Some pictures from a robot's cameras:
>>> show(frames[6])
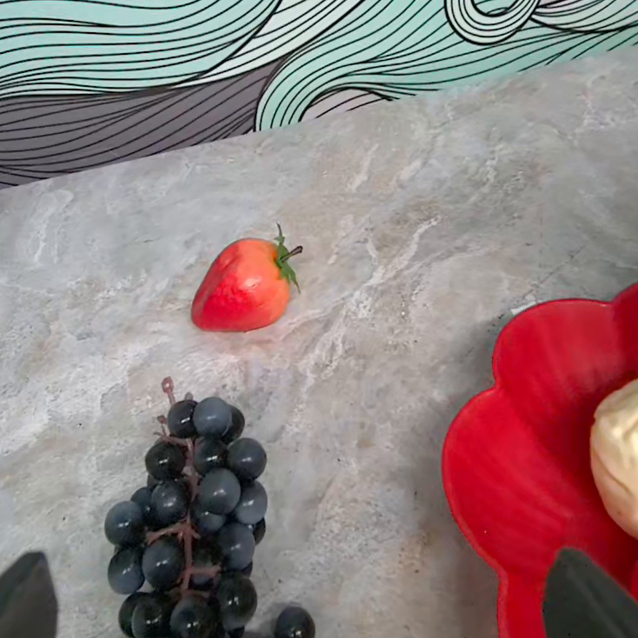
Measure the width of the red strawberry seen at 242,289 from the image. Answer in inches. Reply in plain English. 2.5 inches wide.
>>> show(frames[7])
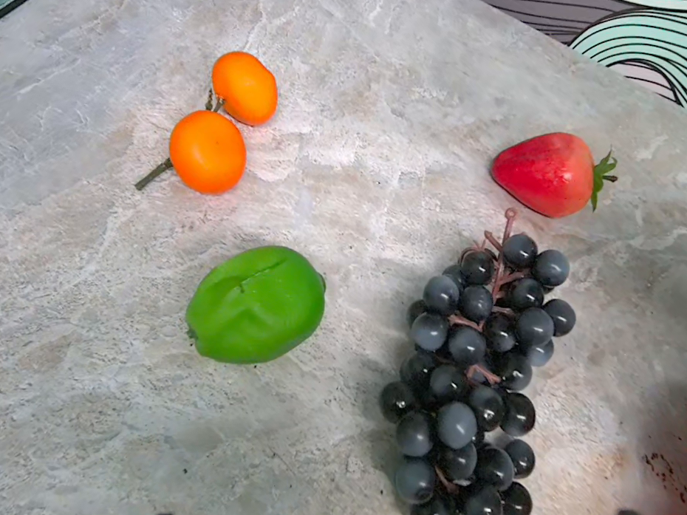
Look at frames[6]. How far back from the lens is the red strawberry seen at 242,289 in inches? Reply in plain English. It's about 15.1 inches away.
